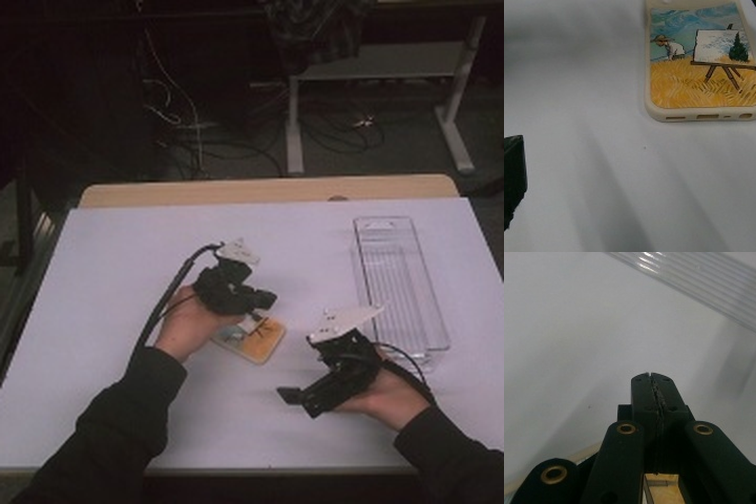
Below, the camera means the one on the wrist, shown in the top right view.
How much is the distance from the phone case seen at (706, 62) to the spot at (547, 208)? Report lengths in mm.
146 millimeters
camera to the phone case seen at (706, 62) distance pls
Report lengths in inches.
7.0 inches
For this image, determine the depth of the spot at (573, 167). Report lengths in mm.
160 millimeters
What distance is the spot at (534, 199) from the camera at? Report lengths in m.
0.151 meters
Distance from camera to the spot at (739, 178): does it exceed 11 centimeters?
Yes
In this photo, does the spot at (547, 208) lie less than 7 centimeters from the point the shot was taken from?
No
